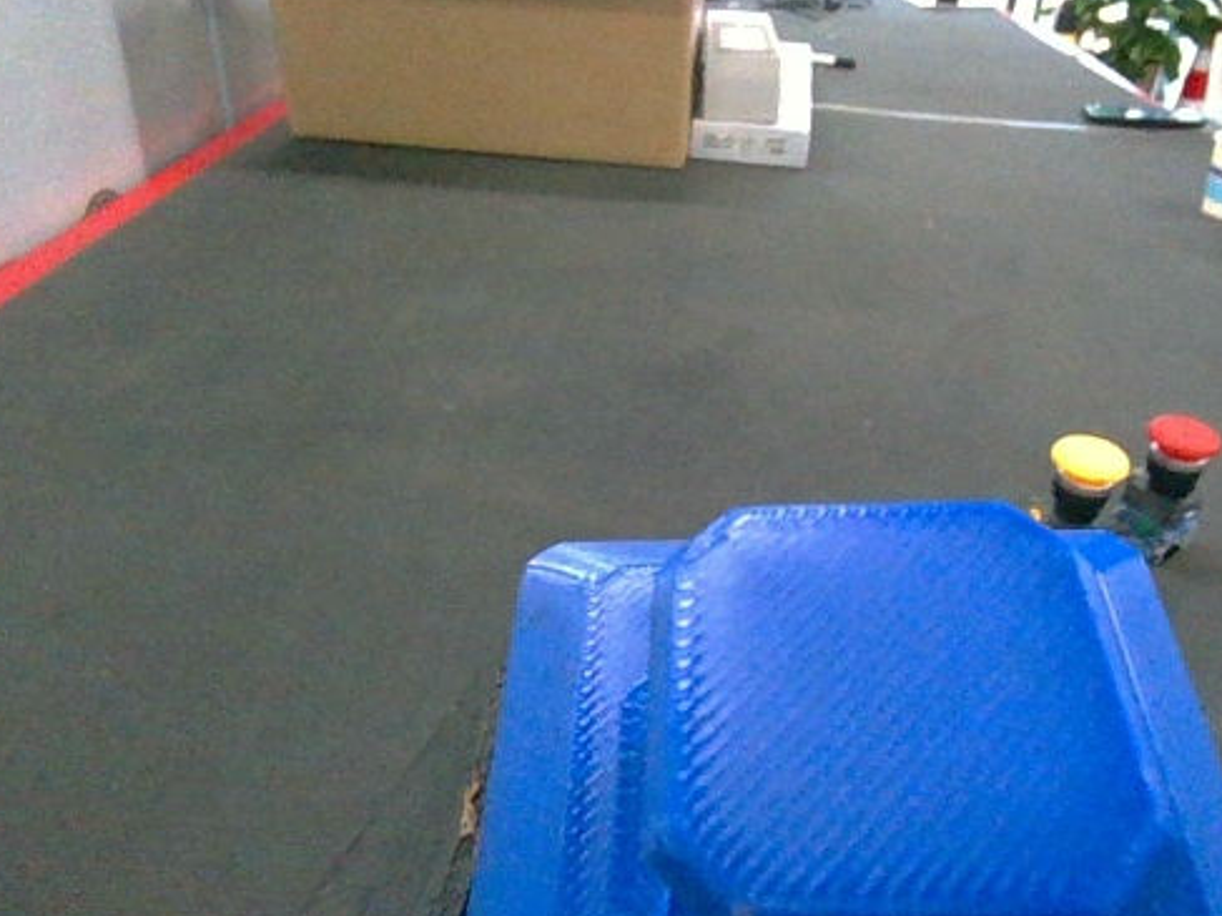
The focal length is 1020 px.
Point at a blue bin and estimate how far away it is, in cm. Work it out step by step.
Location: (824, 746)
Edge pixels: (498, 746), (1210, 746)
Size in the image = 1210 - 498 = 712 px
Real size ≈ 4.9 cm
Distance = focal length × real size / size in the image = 1020 × 4.9 / 712 = 7.0 cm
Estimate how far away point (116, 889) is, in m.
0.372
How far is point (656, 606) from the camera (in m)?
0.071
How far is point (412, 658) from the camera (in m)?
0.483
